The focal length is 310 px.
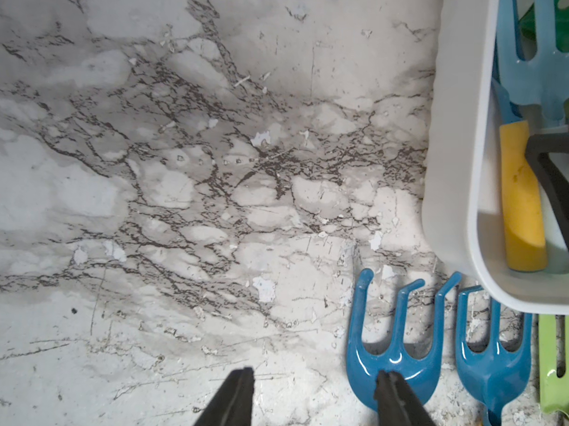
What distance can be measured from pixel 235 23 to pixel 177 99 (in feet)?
0.186

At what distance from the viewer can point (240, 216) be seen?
0.200 meters

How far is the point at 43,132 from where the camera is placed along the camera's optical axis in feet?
0.600

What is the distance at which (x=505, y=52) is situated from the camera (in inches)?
7.32

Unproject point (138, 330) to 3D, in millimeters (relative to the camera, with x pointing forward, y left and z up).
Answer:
(196, 85, -65)

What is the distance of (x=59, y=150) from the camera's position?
0.185 meters

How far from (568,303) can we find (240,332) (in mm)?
195

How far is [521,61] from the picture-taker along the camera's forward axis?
186 mm

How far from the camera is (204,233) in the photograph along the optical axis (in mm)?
198

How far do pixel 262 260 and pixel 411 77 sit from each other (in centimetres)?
15.8

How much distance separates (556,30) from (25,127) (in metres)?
0.326

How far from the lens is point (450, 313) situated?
22.8cm

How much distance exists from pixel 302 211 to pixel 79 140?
0.434 ft

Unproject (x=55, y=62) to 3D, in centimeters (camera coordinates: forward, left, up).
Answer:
(18.2, 12.3, 7.7)

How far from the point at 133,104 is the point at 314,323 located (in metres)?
0.169

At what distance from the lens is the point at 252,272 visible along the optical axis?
204 mm

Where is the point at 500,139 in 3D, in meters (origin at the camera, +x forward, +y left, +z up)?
(0.202, -0.150, 0.047)

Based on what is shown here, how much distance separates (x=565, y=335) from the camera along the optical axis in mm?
240
